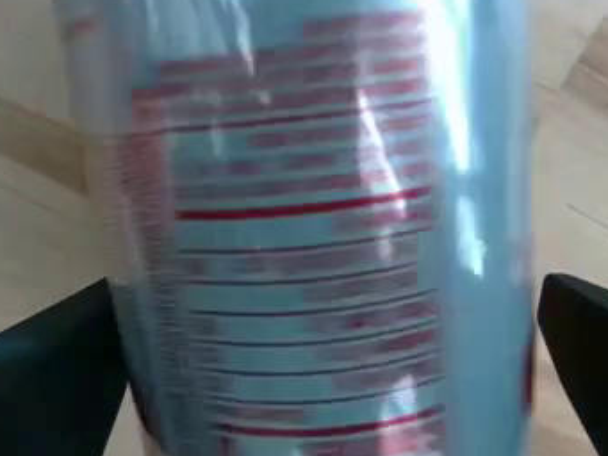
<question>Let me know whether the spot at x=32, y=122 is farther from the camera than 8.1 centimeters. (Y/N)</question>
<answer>Y.</answer>
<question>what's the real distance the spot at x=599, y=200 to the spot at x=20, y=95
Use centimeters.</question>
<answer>13.1</answer>
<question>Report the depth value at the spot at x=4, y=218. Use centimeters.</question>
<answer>12.3</answer>
